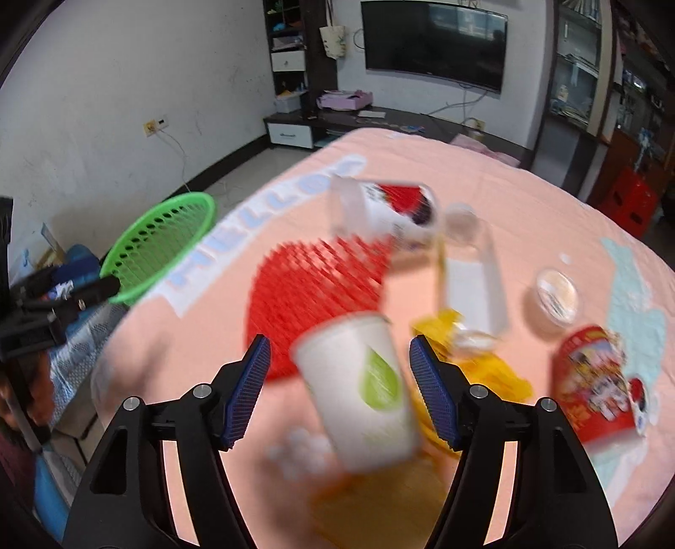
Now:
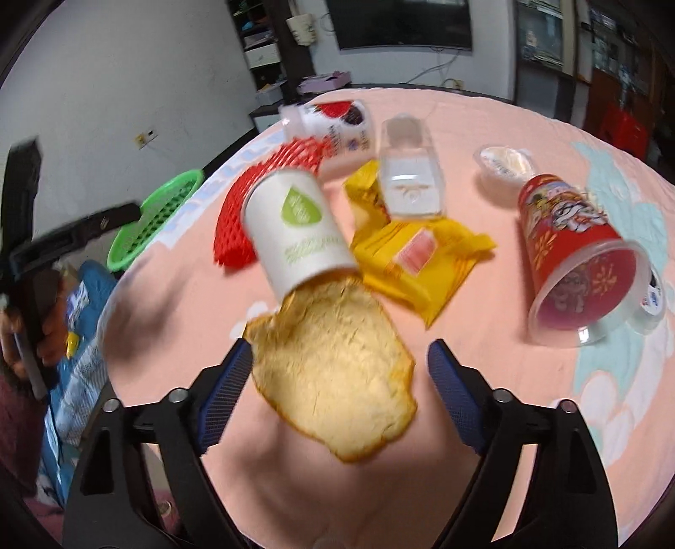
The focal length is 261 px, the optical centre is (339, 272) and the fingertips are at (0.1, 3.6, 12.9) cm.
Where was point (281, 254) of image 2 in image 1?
[356, 434]
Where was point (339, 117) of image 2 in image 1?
[407, 212]
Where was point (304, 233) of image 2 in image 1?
[384, 418]
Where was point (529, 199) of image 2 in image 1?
[573, 354]
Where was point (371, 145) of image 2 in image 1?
[432, 245]
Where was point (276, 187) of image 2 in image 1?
[348, 346]
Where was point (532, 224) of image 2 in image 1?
[571, 385]
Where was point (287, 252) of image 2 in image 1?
[364, 435]
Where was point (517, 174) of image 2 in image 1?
[565, 309]
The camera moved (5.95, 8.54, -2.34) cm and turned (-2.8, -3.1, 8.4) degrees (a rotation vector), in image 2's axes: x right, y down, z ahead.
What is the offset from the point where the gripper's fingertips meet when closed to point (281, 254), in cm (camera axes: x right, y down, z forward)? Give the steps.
In image 1: (356, 434)
Lens distortion: too large to triangulate
Depth ≈ 14.2 cm
Right of the camera = (x − centre x) × depth / focal length = (281 − 339) × 14.2 / 261 = -3.2 cm
Down from the camera = (y − centre y) × depth / focal length = (254 − 272) × 14.2 / 261 = -1.0 cm
From the fingertips = (right, down, depth) − fingertips = (-3.2, -1.0, 14.2) − (0.1, 3.6, 12.9) = (-3.3, -4.6, 1.3) cm
Is that point where the fingertips would close? no
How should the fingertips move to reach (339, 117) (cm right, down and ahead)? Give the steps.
In image 1: (407, 212)
Lens distortion: noticeable, but triangulation still works here
Without the rotation = (407, 212) rotated by (2.8, 3.1, -8.4) degrees = (413, 187)
Shift in x = 413 − 339 = 74 px
Pixels from centre = 413 − 339 = 74 px
Depth = (focal length × move right − pixels from centre × move ahead) / shift = (261 × 5.95 − 74 × (-2.34)) / 74 = (1552.95 − (-173.16)) / 74 = 1726.11 / 74 = 23.3 cm
Right of the camera ≈ 0.0 cm
Down from the camera ≈ -15.9 cm
From the fingertips = (right, down, depth) − fingertips = (0.0, -15.9, 23.3) − (0.1, 3.6, 12.9) = (-0.1, -19.5, 10.4) cm
Is that point where the fingertips would close? no
